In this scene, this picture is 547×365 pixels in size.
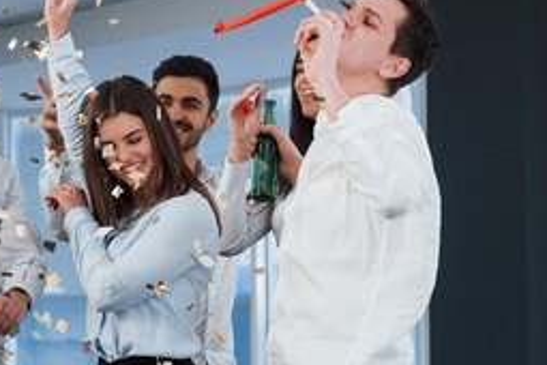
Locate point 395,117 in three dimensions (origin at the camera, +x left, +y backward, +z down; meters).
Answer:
(-0.20, -3.01, -0.11)

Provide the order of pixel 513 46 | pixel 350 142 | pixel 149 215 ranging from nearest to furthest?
pixel 350 142 < pixel 149 215 < pixel 513 46

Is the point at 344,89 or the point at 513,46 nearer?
the point at 344,89

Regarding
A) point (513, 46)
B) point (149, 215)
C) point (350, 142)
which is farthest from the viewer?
point (513, 46)

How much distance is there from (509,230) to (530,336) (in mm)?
462

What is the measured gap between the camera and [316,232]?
3.05 metres

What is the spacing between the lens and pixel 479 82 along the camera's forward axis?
7.90m

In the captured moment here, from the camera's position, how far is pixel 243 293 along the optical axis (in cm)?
1073

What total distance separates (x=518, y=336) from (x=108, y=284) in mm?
4338

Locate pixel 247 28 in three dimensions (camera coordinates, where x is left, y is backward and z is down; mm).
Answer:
(135, -9278, -799)

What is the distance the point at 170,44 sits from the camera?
9.85m

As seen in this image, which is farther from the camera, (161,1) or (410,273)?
(161,1)

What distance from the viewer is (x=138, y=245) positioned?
360 cm

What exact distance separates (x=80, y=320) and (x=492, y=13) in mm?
4433

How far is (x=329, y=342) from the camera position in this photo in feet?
9.65

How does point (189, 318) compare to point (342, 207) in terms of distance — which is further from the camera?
point (189, 318)

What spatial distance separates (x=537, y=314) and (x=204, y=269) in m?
4.11

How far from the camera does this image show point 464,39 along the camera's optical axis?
7.96m

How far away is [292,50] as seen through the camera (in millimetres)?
9737

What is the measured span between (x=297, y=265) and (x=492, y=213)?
485 cm

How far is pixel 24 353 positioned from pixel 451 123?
466 cm

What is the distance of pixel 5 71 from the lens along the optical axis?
1070cm

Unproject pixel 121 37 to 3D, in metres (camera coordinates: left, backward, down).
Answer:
(0.84, -9.83, -0.80)
